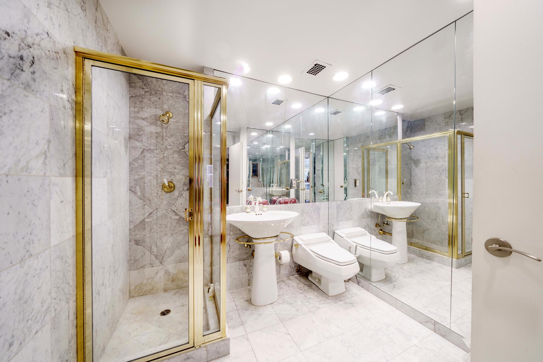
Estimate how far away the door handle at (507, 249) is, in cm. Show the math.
Edge pixels: (484, 242), (541, 261)
Physical size ≈ 20.6 cm
Size in the image = √((541 - 484)² + (261 - 242)²) = 60 px
Focal length ≈ 180 px
Depth = focal length × physical size / size in the image = 180 × 20.6 / 60 = 61.8 cm
